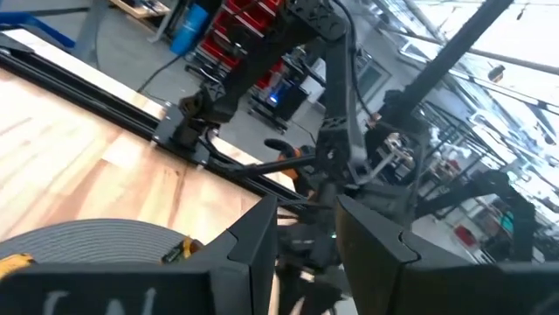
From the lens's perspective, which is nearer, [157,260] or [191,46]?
[157,260]

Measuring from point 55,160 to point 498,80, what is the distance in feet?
16.64

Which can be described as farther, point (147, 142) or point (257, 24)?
point (257, 24)

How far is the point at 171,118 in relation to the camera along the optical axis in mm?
666

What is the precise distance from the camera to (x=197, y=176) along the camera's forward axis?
60.7 cm

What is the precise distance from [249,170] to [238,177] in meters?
0.03

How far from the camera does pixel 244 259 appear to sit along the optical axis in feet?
0.20

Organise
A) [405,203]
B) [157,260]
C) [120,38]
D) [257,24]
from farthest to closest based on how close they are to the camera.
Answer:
[257,24]
[120,38]
[157,260]
[405,203]

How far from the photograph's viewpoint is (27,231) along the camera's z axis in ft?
1.04

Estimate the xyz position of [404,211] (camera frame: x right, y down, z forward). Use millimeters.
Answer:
(154, 64, 353)

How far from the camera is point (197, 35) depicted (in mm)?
3715

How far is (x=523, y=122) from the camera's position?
3935 mm

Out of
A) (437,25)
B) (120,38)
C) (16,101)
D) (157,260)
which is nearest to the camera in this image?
(157,260)

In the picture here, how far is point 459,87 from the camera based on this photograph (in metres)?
4.35

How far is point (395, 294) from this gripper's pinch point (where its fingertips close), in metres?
0.05

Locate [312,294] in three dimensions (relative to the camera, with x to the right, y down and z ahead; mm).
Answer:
(38, 166, 347)

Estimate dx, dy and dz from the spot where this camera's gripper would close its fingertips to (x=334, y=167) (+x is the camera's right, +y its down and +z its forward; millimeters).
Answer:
(63, -9, 285)

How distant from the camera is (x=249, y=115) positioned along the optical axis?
12.743 feet

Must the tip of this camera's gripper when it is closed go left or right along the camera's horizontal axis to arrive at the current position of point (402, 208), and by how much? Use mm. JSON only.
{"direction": "right", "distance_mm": 141}

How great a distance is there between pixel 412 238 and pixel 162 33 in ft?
14.53

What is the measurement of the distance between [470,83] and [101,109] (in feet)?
16.60

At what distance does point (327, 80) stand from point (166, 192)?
0.34 m

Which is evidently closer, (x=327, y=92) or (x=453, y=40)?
(x=327, y=92)

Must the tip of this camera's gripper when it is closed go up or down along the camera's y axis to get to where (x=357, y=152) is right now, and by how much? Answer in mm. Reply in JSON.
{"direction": "up", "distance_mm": 29}

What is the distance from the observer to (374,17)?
15.163 ft

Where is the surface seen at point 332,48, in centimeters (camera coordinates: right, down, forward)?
(7.7, -16.9, 42.7)

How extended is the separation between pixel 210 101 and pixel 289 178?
1.343 feet
